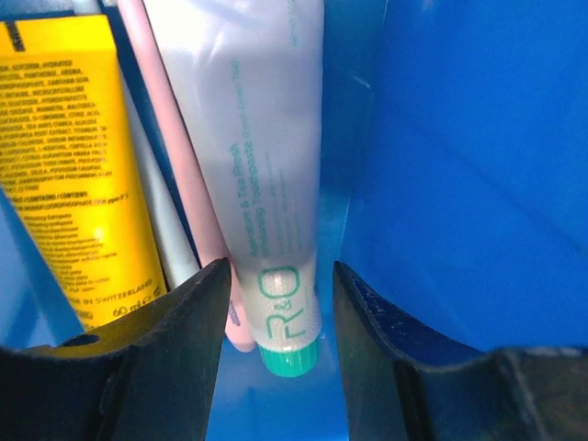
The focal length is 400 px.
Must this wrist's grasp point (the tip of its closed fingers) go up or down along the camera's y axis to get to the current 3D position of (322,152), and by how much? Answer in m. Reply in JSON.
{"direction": "up", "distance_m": 0.044}

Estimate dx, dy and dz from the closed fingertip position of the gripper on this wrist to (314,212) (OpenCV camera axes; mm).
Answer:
(12, -21, -16)

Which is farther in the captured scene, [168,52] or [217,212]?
[217,212]

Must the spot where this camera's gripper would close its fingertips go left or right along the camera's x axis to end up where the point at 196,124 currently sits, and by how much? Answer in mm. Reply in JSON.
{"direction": "left", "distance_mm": 23}

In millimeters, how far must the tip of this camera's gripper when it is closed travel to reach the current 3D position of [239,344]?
56

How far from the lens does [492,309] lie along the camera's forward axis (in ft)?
0.290

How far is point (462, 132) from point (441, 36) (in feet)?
0.086

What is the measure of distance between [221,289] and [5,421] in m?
0.091

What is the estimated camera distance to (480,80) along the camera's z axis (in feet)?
0.288

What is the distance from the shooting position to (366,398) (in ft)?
0.254

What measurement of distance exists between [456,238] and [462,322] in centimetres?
2.1

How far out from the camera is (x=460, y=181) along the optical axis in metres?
0.097

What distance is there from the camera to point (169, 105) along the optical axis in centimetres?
11.8

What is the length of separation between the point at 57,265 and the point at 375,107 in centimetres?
11.7

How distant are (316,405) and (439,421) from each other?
0.147 metres

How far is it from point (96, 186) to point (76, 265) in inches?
1.10

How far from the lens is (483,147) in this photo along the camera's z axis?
88 millimetres

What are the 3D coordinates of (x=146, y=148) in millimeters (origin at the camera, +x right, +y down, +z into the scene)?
(-46, -23, 124)

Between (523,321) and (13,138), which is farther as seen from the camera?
(13,138)

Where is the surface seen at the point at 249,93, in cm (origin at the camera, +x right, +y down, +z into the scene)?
(-1.2, -3.4, 10.6)

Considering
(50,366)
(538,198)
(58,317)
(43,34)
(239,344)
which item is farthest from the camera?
(239,344)

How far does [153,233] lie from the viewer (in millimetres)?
141

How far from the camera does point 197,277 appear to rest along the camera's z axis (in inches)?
4.71

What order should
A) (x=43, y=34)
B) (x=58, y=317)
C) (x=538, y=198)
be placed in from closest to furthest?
1. (x=538, y=198)
2. (x=43, y=34)
3. (x=58, y=317)

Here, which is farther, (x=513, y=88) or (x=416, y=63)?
(x=416, y=63)

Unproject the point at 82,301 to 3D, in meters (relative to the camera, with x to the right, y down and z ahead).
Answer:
(-0.071, 0.027, 0.132)

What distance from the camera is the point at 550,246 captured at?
0.073 meters
